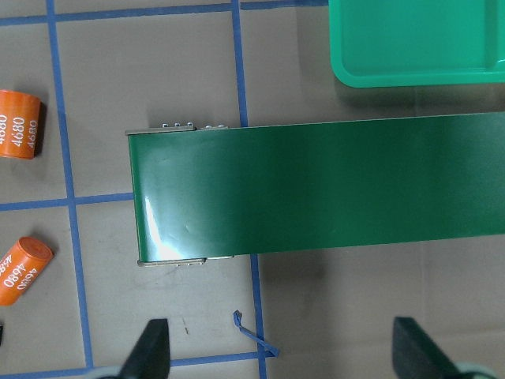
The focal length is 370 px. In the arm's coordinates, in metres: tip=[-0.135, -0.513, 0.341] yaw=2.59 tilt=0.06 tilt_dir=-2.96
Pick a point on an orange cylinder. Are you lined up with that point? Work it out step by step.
Orange cylinder: at (20, 108)
Going straight down, the gripper lands at: (255, 224)
Offset right in the image ≈ -0.283 m
Offset up in the image ≈ 0.142 m
Image right, in the arm's axes = (cos(yaw), sin(yaw)) = (cos(2.59), sin(2.59)) = (-0.852, 0.524)
Image up, in the arm's axes = (-sin(yaw), cos(yaw)) = (-0.524, -0.852)
Move = offset right * image right + offset up * image up = -0.283 * (-0.852, 0.524) + 0.142 * (-0.524, -0.852) = (0.167, -0.269) m
Goal = tip + move = (-0.135, -0.513) + (0.167, -0.269) = (0.032, -0.782) m
Length of the move = sqrt(0.167^2 + (-0.269)^2) = 0.317 m
Lined up (within 0.02 m)? 0.317 >= 0.02, so no
